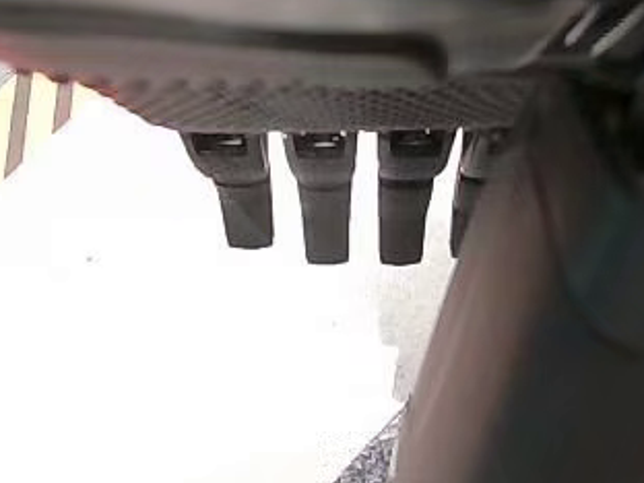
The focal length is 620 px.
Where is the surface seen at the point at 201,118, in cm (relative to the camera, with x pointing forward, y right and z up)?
(9.1, -1.7, 1.7)

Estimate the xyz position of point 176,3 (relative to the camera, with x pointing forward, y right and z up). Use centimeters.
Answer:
(5.6, -1.2, 2.0)

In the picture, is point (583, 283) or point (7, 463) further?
point (7, 463)

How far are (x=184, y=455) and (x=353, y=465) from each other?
0.484 feet

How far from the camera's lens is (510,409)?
2.62 inches

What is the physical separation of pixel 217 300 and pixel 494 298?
0.503 meters

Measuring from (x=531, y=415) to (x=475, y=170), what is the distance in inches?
3.16

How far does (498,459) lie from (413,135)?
0.231ft

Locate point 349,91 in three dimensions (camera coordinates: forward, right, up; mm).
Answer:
(77, 4, 18)

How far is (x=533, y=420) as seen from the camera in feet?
0.214

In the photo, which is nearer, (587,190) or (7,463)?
(587,190)

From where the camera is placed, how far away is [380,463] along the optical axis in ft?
1.599

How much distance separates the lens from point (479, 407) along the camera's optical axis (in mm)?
70

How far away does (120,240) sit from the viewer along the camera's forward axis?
0.597m

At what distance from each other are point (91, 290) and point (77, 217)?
0.246ft

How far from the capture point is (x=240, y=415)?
1.723 ft

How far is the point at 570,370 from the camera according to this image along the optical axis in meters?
0.061

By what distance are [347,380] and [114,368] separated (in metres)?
0.216

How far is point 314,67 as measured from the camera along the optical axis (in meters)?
0.065

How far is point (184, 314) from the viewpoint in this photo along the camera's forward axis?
0.561 m

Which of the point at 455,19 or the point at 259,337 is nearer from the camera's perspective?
the point at 455,19
